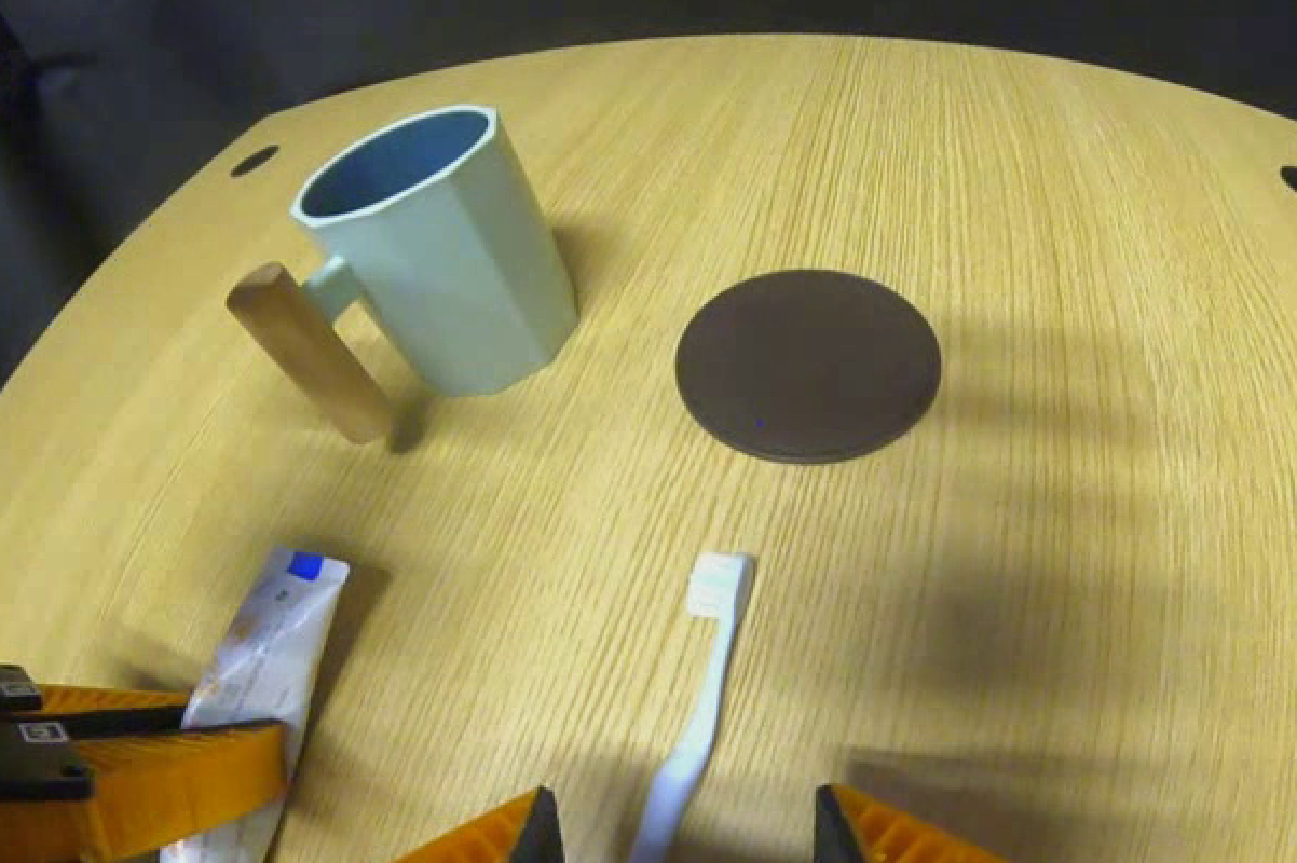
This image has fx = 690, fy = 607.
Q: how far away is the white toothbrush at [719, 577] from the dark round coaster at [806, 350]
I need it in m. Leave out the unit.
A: 0.092
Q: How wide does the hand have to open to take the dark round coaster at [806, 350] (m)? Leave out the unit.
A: 0.086
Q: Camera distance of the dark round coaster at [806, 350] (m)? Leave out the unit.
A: 0.218
